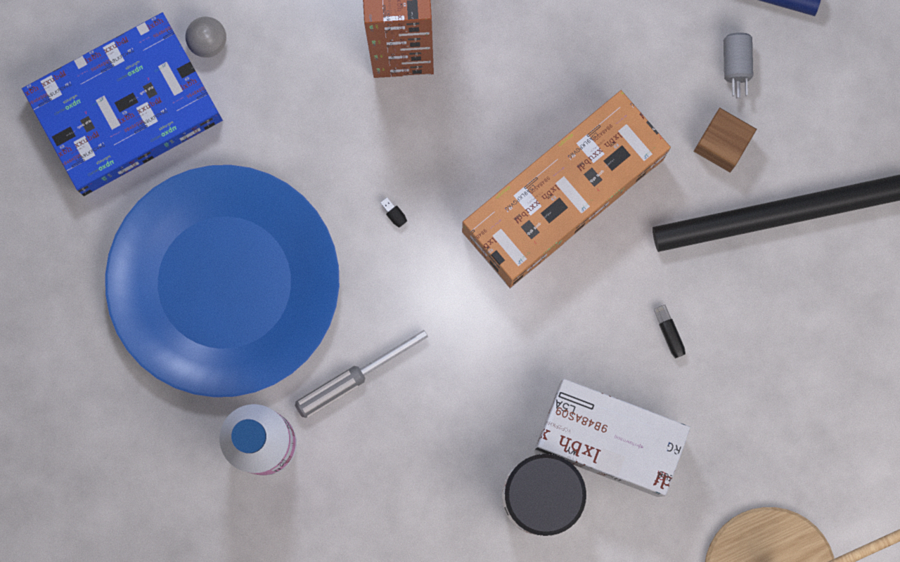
[request] Say how far the box located at 121,105 is from the ball located at 205,36.
(A) 0.04 m
(B) 0.07 m
(C) 0.10 m
(D) 0.16 m
[reply] (C) 0.10 m
[request] Tell me the distance from the viewpoint to the ball located at 205,36.
(A) 1.96 m
(B) 0.95 m
[reply] (A) 1.96 m
[request] How far would I have to move to get from the point at 93,537 to the plug located at 669,331 in a straight line?
(A) 0.30 m
(B) 1.12 m
(C) 0.58 m
[reply] (C) 0.58 m
[request] Find the distance between the box located at 121,105 and the camera.
(A) 2.89 m
(B) 1.31 m
(C) 1.95 m
(D) 4.30 m
[reply] (C) 1.95 m
[request] Depth of the plug located at 669,331 from the viewer?
(A) 1.95 m
(B) 2.98 m
[reply] (A) 1.95 m
[request] From the point at 536,524, how far is the point at 238,377?
(A) 0.33 m
(B) 0.57 m
(C) 0.98 m
[reply] (A) 0.33 m
